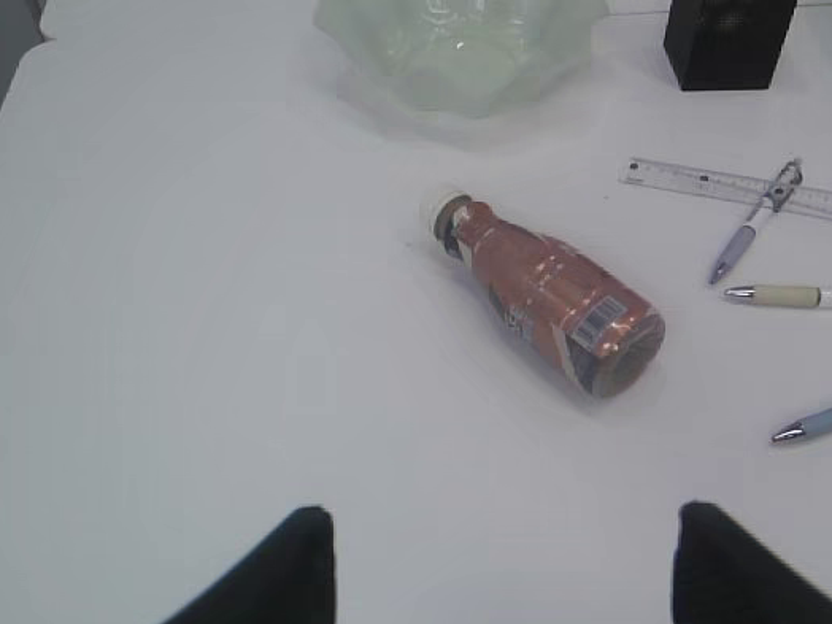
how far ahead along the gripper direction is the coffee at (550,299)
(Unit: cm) Approx. 29.1 centimetres.
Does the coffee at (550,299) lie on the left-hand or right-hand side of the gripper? Right, I think.
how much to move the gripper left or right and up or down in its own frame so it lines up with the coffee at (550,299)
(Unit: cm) Move the gripper 2.7 centimetres to the right and 4.7 centimetres down.
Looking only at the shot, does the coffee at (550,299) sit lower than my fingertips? No.
